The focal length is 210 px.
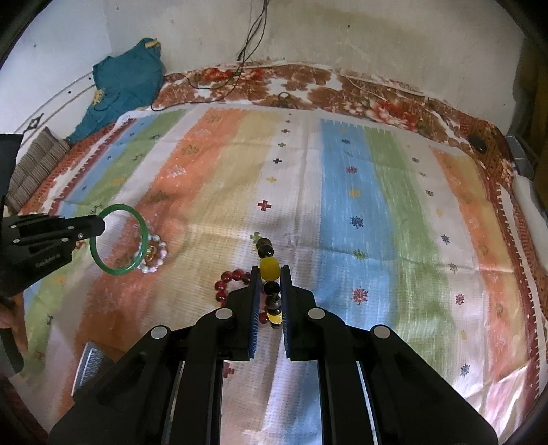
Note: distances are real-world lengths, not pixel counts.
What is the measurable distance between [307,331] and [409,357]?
0.04 metres

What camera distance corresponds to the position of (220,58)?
27.03 inches

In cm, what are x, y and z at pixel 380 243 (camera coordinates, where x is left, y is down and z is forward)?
(-15.7, 2.8, 28.2)

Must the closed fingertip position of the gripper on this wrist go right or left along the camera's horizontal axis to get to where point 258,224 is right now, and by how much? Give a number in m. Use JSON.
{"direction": "left", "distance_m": 0.023}

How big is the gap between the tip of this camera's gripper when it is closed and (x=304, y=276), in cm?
13.2

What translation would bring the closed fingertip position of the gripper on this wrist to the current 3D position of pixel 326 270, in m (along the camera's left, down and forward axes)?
(-0.066, 0.022, 0.127)

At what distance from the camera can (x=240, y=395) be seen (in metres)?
0.17

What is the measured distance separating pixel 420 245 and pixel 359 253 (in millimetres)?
118

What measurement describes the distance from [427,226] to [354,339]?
344 millimetres

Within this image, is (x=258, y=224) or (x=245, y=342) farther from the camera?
(x=258, y=224)

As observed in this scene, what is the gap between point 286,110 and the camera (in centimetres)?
53.7

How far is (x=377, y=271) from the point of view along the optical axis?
255 mm

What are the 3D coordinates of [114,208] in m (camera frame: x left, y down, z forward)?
(0.171, -0.017, 0.180)

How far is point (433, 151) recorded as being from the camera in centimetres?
45.6

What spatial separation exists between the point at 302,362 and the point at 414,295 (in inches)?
6.92

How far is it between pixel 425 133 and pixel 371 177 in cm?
38.9

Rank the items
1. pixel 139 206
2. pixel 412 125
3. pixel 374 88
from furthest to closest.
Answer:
pixel 374 88 → pixel 412 125 → pixel 139 206

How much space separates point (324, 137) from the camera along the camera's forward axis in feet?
1.47

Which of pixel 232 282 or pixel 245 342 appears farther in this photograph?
pixel 232 282

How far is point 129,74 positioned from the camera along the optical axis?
60.4 cm

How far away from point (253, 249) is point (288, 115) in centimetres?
40.9

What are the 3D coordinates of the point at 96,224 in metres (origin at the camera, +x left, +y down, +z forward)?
(0.182, 0.000, 0.160)

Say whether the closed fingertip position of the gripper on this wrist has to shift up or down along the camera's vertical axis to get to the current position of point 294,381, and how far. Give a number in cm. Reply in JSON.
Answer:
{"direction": "down", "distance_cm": 13.1}

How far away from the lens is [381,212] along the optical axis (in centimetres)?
31.7

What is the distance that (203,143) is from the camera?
42.7cm

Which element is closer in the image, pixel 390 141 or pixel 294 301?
pixel 294 301

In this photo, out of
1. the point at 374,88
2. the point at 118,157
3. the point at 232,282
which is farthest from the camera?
the point at 374,88
